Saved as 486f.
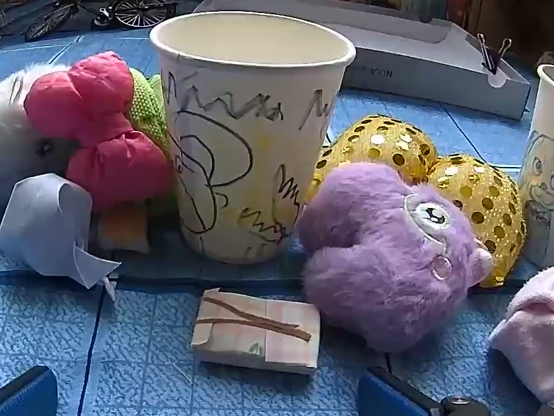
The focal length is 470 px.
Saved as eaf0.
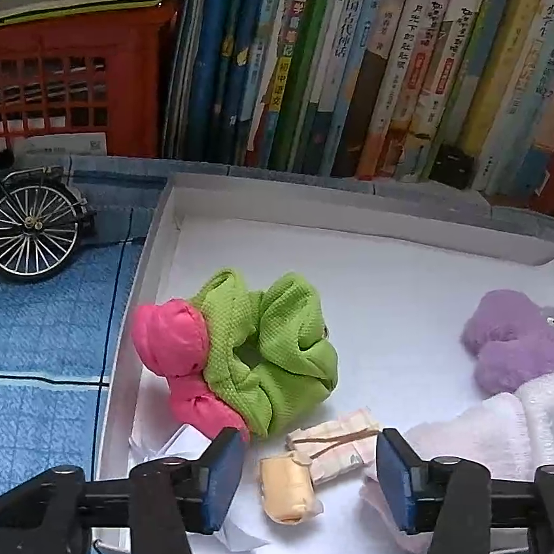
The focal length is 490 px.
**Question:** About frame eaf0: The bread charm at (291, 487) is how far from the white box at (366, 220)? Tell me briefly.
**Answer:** Just about 196 millimeters.

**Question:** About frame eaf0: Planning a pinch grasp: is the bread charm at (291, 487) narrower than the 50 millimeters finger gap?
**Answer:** yes

